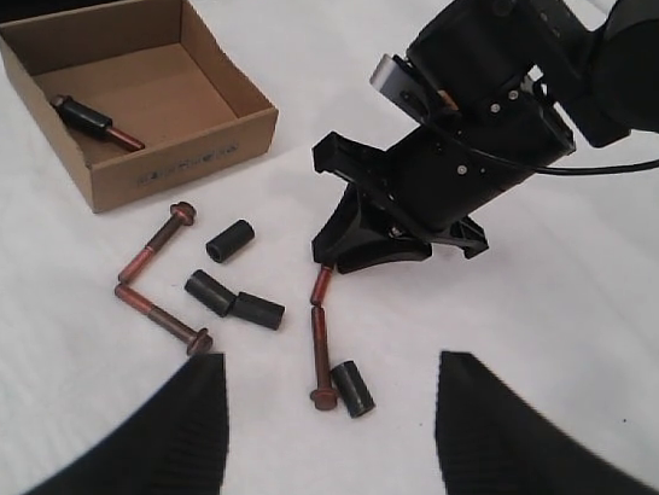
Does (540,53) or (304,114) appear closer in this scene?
(540,53)

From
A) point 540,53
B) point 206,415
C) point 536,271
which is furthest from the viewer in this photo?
point 536,271

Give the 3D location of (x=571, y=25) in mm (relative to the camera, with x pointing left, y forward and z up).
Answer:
(-124, 307, 113)

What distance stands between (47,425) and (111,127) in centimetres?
22.3

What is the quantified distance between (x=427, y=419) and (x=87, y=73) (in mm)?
389

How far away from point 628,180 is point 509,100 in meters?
0.382

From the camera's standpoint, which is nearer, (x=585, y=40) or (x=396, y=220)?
(x=585, y=40)

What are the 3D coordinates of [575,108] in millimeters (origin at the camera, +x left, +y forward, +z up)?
(-124, 304, 71)

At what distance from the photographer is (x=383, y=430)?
407 millimetres

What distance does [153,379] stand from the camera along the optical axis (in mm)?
383

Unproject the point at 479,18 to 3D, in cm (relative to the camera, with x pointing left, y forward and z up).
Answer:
(-7.4, 29.3, 11.2)

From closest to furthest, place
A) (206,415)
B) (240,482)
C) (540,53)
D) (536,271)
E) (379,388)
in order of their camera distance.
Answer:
(206,415) < (540,53) < (240,482) < (379,388) < (536,271)

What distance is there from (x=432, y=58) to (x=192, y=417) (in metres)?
0.262

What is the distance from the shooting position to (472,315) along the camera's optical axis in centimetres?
47.8

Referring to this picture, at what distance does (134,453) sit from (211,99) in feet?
1.564

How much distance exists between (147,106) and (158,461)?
18.25 inches

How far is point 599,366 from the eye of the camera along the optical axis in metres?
0.485

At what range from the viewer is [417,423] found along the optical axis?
416 mm

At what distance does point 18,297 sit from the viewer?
38.6cm

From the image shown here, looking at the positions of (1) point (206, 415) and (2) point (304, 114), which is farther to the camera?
(2) point (304, 114)

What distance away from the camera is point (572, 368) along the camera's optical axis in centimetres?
47.6

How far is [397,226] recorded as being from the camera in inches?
15.89

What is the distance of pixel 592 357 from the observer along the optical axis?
1.599 feet
